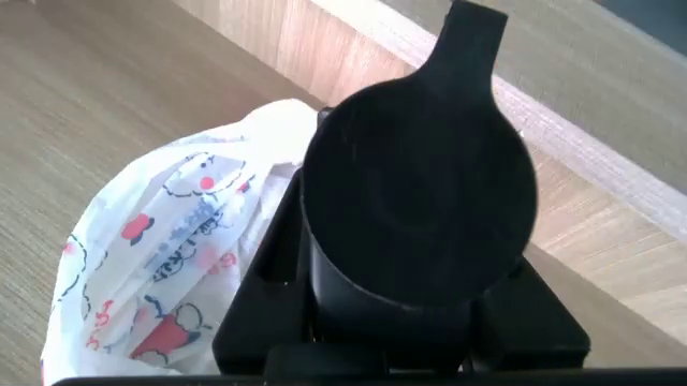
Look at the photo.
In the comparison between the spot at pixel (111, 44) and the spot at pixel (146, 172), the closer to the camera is the spot at pixel (146, 172).
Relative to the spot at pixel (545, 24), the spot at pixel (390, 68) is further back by 14.7 cm.
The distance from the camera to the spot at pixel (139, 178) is 32.3 cm.
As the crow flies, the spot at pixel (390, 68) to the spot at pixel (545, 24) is 17.5 cm.
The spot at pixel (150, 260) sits 32.7 cm from the camera.
